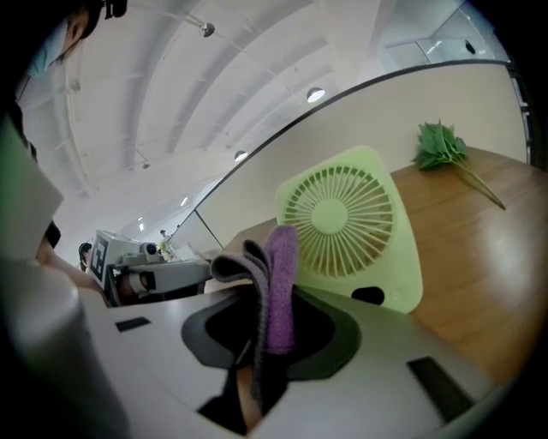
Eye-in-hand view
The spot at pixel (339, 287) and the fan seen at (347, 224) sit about 0.06 m from each other.
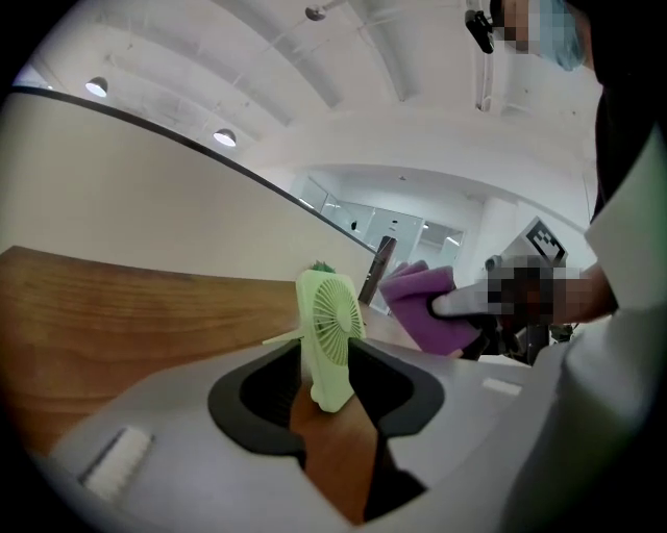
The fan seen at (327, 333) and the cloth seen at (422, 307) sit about 0.11 m from each other.
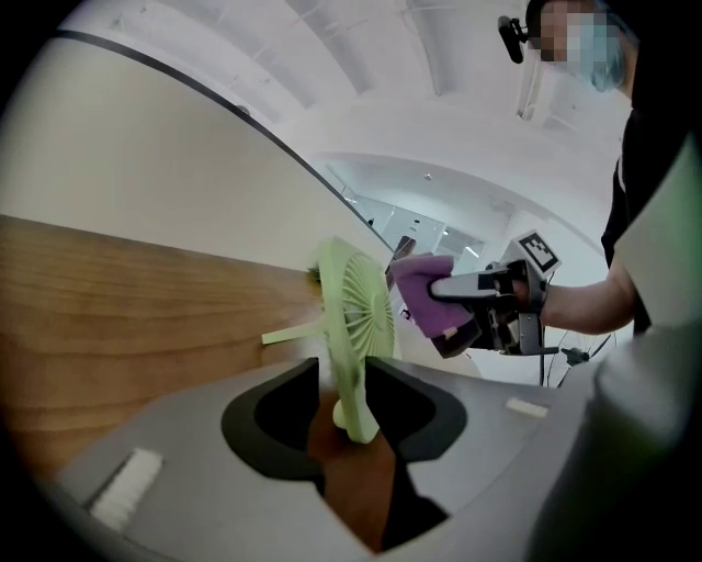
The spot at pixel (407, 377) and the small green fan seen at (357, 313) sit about 0.06 m from each other.
